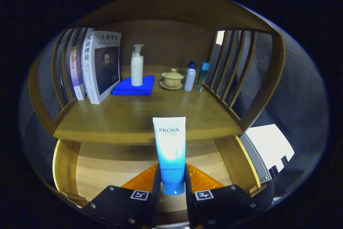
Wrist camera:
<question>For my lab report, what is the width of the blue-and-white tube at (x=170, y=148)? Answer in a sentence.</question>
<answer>The blue-and-white tube at (x=170, y=148) is roughly 3.4 cm across.</answer>
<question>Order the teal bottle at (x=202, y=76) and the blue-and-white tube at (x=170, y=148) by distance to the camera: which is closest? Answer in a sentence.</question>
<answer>Looking at the teal bottle at (x=202, y=76) and the blue-and-white tube at (x=170, y=148), what sits nearer the lens is the blue-and-white tube.</answer>
